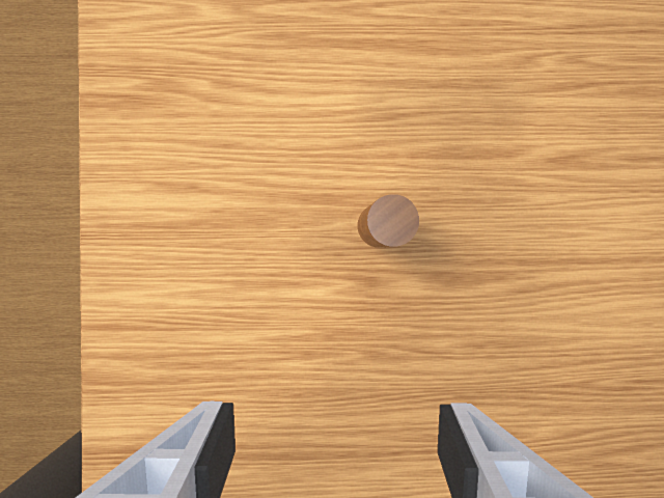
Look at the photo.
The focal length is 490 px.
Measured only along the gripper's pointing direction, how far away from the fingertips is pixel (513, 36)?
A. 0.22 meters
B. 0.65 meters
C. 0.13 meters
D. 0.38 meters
D
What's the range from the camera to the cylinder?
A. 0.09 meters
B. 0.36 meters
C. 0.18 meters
B
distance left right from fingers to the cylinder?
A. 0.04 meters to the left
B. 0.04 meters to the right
B
